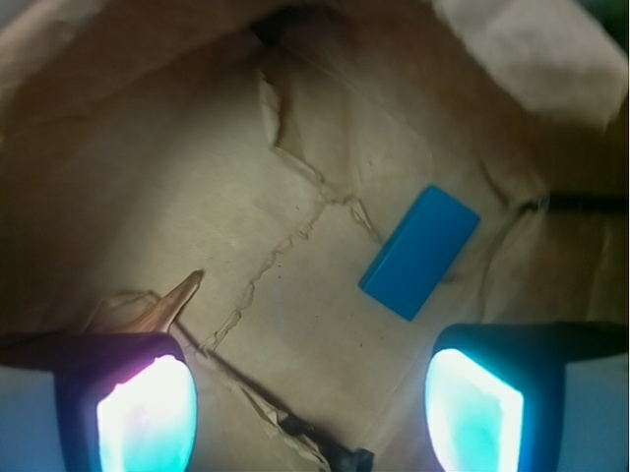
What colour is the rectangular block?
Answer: Blue
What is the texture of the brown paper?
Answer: Creased and wrinkled
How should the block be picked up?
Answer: Grip it across its narrower sides and lift it straight up without snagging the paper.
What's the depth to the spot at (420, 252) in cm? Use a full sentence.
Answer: Looking through the camera, the spot at (420, 252) is about 15.2 cm away.
